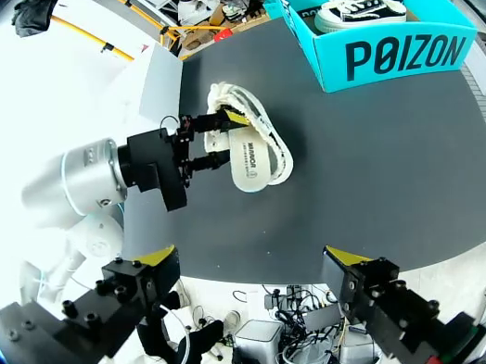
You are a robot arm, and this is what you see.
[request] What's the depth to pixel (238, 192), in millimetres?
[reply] 398
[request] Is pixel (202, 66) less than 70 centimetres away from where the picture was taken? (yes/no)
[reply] yes
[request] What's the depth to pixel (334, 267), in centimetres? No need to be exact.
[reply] 9
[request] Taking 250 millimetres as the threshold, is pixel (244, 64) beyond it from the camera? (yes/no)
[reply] yes
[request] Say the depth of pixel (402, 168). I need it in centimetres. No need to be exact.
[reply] 26
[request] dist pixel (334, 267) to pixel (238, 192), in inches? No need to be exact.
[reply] 12
